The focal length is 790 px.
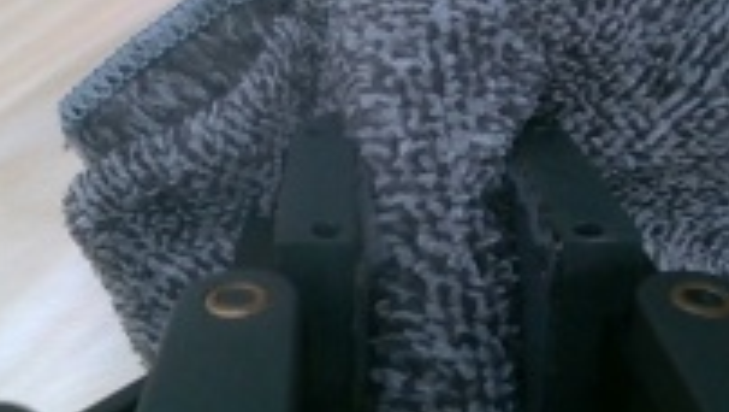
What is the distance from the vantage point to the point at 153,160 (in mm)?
93

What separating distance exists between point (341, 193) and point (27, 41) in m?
0.111

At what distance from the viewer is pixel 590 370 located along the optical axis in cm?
7.0

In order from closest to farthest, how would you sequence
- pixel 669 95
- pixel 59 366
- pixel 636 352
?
pixel 636 352 → pixel 669 95 → pixel 59 366

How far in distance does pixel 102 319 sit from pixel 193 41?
0.069 metres

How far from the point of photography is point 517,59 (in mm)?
80

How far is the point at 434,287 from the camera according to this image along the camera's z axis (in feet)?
0.240

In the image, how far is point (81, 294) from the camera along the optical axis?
14.5cm

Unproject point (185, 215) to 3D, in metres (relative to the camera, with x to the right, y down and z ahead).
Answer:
(-0.022, 0.001, 0.095)

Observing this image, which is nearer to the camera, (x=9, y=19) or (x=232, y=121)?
(x=232, y=121)

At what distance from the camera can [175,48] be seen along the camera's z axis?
9.6 centimetres

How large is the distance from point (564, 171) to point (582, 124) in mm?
14

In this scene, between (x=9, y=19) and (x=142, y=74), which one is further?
(x=9, y=19)

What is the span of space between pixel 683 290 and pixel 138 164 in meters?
0.061

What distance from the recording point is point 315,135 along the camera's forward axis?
0.267 feet

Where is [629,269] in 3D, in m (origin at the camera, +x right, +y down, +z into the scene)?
(0.022, 0.005, 0.067)

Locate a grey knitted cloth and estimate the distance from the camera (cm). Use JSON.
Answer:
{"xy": [665, 1], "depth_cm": 8.1}

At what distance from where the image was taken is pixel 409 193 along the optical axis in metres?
0.075
